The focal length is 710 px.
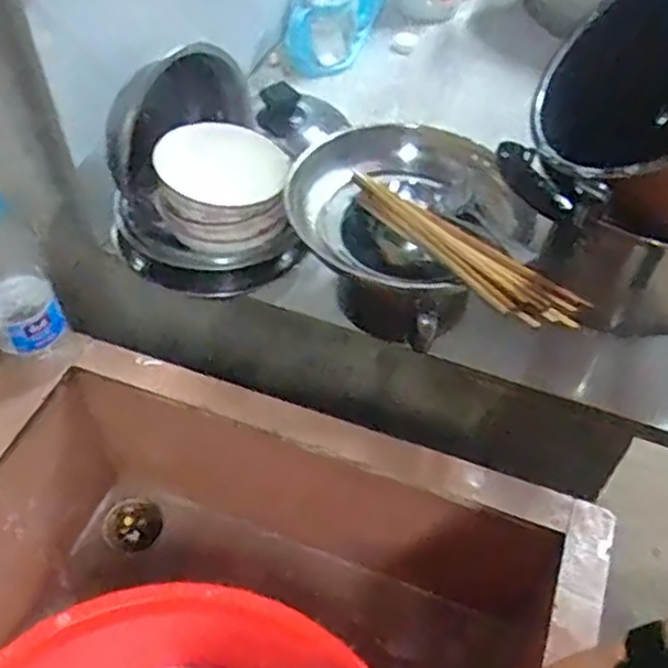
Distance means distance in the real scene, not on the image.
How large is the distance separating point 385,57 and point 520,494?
2.315 feet

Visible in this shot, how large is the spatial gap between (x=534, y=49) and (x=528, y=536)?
84.4 centimetres

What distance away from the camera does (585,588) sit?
21.10 inches

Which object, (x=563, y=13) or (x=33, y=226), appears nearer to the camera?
(x=33, y=226)

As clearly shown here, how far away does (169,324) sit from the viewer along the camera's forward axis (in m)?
0.843

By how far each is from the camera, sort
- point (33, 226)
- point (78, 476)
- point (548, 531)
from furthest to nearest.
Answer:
point (78, 476) → point (33, 226) → point (548, 531)

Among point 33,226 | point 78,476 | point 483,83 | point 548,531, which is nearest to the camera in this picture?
point 548,531

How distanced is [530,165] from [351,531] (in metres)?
0.384

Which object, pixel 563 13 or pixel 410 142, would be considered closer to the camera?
pixel 410 142

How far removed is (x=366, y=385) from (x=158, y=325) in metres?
0.266

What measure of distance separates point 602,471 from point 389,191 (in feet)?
1.145

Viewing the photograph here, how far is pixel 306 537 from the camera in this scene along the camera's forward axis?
75.1 centimetres

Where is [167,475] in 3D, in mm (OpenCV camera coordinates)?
(-182, 155, 768)

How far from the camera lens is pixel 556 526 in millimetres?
570

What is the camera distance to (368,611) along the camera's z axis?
2.389 feet

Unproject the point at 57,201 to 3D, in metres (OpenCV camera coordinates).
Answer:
(-0.268, -0.128, 0.694)

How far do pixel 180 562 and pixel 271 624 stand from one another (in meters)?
0.191

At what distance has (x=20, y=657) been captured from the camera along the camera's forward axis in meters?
0.560

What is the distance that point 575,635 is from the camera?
1.668 feet

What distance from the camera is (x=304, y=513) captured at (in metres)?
0.720

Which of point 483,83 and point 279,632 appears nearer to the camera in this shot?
point 279,632

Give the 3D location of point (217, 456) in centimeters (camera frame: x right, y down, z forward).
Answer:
(-11.4, 12.1, 69.1)

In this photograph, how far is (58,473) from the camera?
711mm
